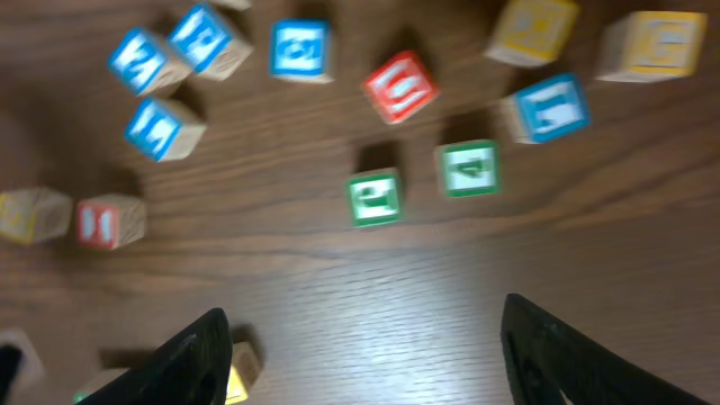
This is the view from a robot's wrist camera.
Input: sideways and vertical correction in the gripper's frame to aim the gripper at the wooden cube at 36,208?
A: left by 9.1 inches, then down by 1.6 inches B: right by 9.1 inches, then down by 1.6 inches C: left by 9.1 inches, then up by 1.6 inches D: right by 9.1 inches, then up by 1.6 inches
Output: A
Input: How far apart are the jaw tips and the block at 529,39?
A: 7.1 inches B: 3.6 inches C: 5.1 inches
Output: A
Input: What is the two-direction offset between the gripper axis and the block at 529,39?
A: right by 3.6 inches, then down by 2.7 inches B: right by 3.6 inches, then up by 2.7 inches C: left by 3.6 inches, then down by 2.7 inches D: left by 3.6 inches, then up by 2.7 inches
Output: B
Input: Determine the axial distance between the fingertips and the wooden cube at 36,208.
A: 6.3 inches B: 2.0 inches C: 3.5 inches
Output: A
